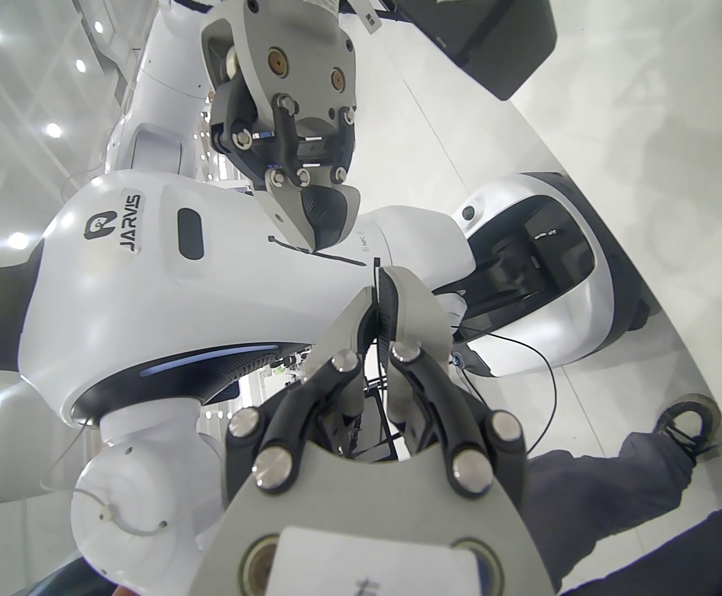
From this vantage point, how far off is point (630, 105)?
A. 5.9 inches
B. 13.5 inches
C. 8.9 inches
C. 8.9 inches

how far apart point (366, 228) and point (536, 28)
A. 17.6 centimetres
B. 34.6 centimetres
B. 34.6 centimetres

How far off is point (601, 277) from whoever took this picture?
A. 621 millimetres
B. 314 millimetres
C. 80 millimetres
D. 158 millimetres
A. 621 millimetres

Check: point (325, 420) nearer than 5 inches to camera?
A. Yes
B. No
A. Yes

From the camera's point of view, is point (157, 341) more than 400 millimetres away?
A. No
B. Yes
A. No

